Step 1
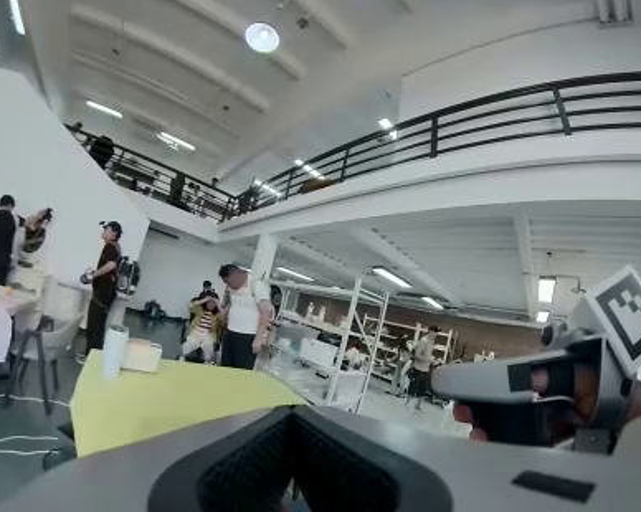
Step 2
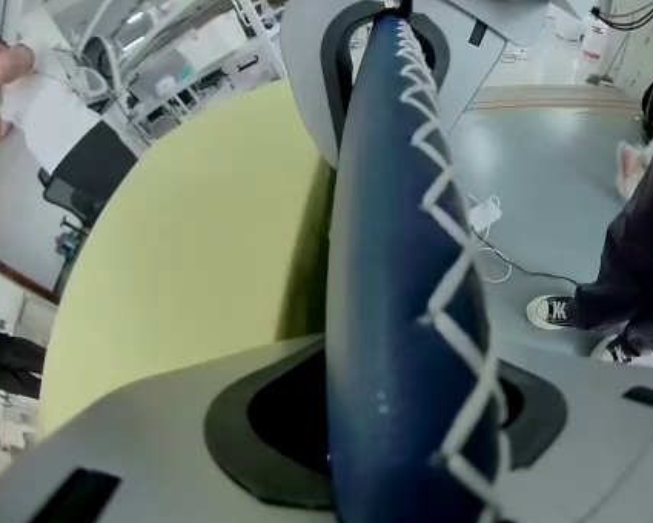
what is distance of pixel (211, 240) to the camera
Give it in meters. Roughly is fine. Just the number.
0.2

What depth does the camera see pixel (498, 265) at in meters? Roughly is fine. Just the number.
0.7

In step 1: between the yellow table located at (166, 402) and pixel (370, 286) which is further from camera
pixel (370, 286)

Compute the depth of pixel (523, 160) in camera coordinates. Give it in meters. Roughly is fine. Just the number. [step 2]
0.8

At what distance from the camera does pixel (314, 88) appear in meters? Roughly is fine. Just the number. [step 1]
4.8

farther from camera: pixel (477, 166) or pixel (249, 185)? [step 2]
pixel (477, 166)

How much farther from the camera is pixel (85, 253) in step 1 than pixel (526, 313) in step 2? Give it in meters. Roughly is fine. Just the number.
2.2

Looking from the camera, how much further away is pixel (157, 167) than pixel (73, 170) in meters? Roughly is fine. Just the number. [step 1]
3.8

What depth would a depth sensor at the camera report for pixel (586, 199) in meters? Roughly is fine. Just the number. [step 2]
0.6

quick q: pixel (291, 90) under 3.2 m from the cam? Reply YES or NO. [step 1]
NO

